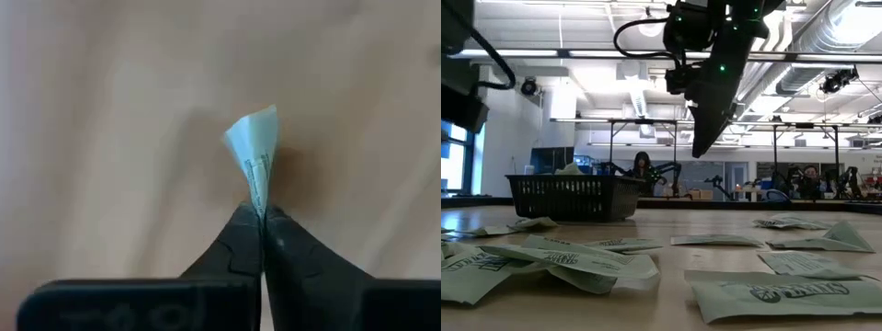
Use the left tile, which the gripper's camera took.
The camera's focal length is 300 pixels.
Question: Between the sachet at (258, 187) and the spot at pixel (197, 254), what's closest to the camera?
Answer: In the depth comparison of the sachet at (258, 187) and the spot at pixel (197, 254), the closer one is the sachet at (258, 187).

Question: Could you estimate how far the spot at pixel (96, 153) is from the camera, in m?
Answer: Looking through the camera, the spot at pixel (96, 153) is about 0.117 m away.

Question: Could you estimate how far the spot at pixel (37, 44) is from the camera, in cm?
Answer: The range from the camera to the spot at pixel (37, 44) is 10.8 cm.

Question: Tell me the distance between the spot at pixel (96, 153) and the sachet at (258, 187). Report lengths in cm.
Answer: A string stretched from the spot at pixel (96, 153) to the sachet at (258, 187) would measure 6.4 cm.

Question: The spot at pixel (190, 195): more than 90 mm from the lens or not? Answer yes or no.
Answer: yes

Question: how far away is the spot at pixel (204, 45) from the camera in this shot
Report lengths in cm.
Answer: Along the camera's viewing axis, the spot at pixel (204, 45) is 10.1 cm out.

